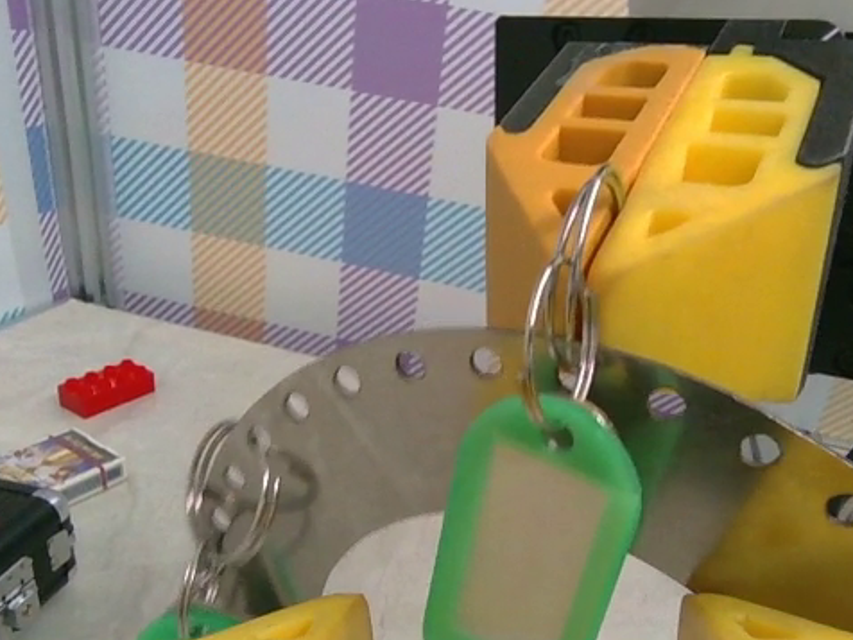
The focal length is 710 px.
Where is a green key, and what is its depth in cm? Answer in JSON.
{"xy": [542, 513], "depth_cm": 8.2}
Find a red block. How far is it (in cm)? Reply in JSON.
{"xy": [124, 382], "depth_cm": 57.8}
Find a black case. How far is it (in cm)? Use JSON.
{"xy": [13, 527], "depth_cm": 35.3}
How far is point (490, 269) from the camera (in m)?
0.103
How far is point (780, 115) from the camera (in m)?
0.101
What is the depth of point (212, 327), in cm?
81.8
